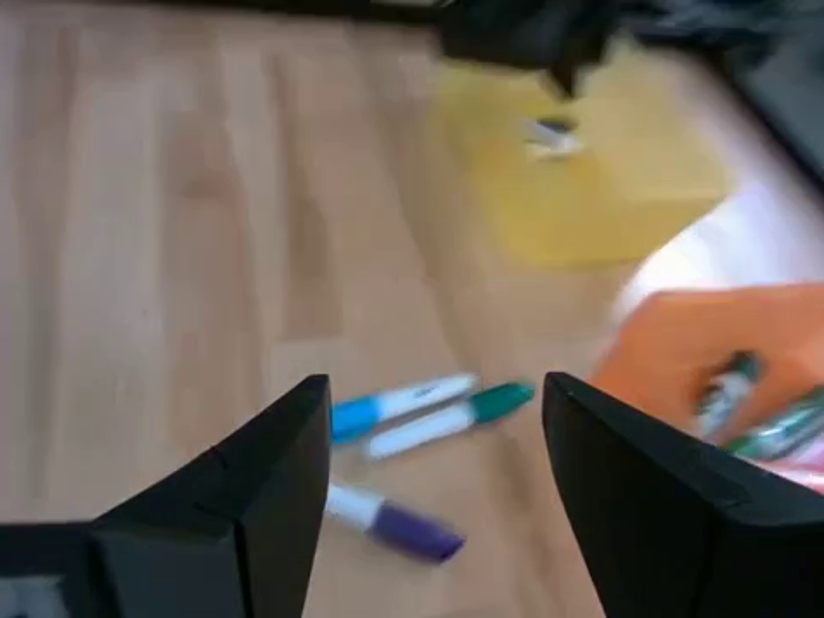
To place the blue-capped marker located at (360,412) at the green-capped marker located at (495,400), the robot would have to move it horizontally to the right in the image.
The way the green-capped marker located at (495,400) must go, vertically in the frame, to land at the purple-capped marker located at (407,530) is down.
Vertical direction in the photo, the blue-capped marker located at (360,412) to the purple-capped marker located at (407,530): down.
